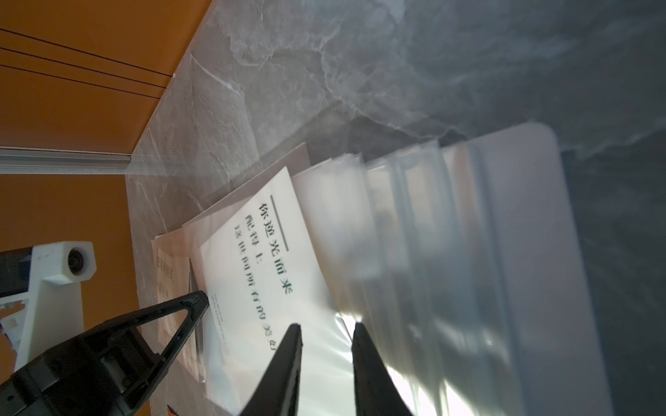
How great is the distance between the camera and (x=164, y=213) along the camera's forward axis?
1.151 feet

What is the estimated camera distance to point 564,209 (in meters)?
0.064

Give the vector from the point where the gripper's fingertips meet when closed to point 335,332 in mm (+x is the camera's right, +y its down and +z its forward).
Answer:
(4, 6, 14)

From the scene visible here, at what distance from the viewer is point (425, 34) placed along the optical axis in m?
0.086

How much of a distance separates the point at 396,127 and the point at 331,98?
0.040m

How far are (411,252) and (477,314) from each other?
0.087 feet

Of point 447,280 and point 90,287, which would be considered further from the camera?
point 90,287

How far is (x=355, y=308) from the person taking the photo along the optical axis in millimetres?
101

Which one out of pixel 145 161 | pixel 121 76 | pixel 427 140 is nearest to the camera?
pixel 427 140

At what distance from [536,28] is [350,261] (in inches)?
3.62

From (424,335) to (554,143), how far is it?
0.069 m

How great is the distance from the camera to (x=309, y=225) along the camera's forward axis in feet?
0.369

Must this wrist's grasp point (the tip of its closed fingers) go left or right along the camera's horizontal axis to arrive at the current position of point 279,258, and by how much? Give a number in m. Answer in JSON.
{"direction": "left", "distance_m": 0.026}

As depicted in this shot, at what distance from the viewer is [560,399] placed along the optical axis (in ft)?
0.219

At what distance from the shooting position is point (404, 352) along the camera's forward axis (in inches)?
3.53

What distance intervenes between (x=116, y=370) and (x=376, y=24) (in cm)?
26.3

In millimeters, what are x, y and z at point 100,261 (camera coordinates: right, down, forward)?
(-536, 129, 555)

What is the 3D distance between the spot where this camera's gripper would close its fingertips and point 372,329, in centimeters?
1.9

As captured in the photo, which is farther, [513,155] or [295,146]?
[295,146]

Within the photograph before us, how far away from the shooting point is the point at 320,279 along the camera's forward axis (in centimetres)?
11.1

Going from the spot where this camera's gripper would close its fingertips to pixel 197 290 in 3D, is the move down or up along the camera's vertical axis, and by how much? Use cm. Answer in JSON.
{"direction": "down", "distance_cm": 2.4}

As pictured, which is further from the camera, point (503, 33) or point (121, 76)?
point (121, 76)

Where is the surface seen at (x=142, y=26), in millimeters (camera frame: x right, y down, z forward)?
(-207, -187, 263)

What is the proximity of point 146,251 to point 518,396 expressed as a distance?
572 millimetres

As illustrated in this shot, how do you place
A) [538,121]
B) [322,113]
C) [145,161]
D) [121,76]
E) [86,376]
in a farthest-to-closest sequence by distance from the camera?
1. [145,161]
2. [121,76]
3. [86,376]
4. [322,113]
5. [538,121]

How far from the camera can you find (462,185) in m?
0.076

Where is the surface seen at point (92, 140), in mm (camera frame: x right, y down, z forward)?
(-510, -127, 508)
